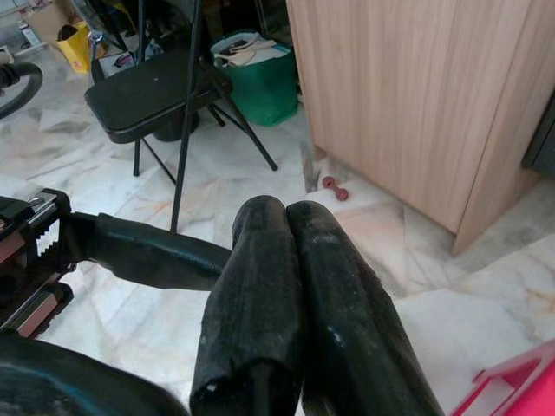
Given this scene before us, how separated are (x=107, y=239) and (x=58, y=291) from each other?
0.115 feet

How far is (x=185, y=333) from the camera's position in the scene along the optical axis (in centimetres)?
93.9

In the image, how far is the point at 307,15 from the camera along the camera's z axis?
819 millimetres

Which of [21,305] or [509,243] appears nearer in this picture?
[21,305]

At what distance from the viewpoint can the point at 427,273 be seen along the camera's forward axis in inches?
35.55

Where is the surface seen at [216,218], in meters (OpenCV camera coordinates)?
(-0.199, 0.048, 1.187)

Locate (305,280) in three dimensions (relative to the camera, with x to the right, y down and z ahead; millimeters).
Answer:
(6, 14, 64)

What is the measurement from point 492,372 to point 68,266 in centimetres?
79.9

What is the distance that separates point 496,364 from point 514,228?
377 mm

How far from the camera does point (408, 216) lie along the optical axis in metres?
1.02

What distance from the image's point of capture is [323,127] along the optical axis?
108.6cm

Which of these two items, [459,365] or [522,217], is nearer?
[459,365]

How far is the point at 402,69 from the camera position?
2.251ft

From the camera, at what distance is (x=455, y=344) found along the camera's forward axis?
786 millimetres

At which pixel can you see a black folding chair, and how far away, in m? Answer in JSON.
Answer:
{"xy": [166, 95], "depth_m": 1.014}

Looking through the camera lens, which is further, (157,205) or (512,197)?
(157,205)

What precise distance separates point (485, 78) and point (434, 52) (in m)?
0.10

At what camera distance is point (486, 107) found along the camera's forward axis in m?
0.59
